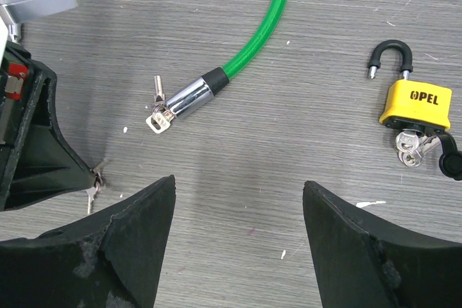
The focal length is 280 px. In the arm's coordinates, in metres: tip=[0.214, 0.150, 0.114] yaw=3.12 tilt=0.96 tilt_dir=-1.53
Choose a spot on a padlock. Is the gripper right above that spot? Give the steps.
Padlock: pixel (418, 102)
Going straight down, the gripper lands at: (247, 182)
Gap right in the picture ≈ 0.141 m
Gap up in the picture ≈ 0.067 m
Picture right, in the arm's axes = (cos(yaw), sin(yaw)) = (cos(3.12), sin(3.12)) = (-1.000, 0.022)
Picture up, in the arm's axes = (-sin(yaw), cos(yaw)) = (-0.022, -1.000)
Move = gap right * picture right + gap up * picture up = 0.141 * (-1.000, 0.022) + 0.067 * (-0.022, -1.000) = (-0.142, -0.064) m
New position = tip + move = (0.214, 0.150) + (-0.142, -0.064) = (0.072, 0.086) m
Distance to move = sqrt((-0.142)^2 + (-0.064)^2) = 0.156 m
Lined up (within 0.02 m)? 0.156 >= 0.02, so no
